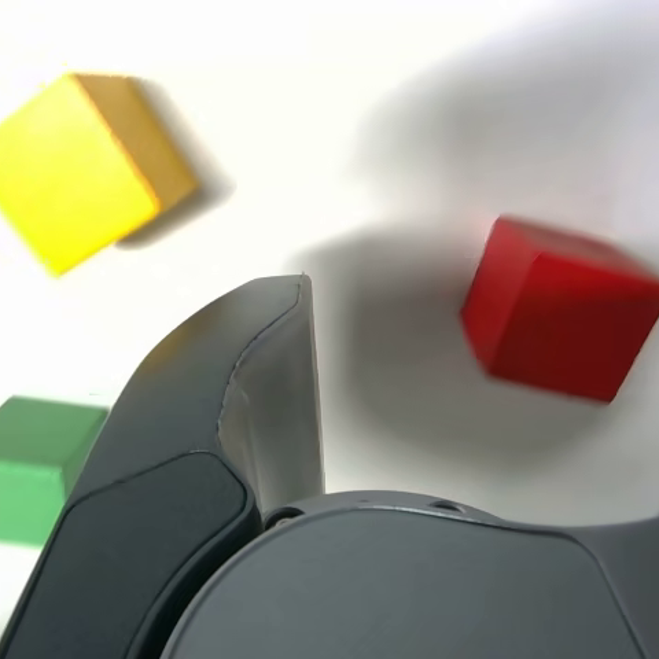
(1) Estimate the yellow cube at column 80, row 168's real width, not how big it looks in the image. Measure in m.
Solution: Best guess: 0.054 m.
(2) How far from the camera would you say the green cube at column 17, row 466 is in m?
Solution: I'd estimate 0.184 m.
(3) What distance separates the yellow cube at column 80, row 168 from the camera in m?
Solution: About 0.138 m from the camera.
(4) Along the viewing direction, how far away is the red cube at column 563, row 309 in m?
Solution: Its depth is about 0.146 m.
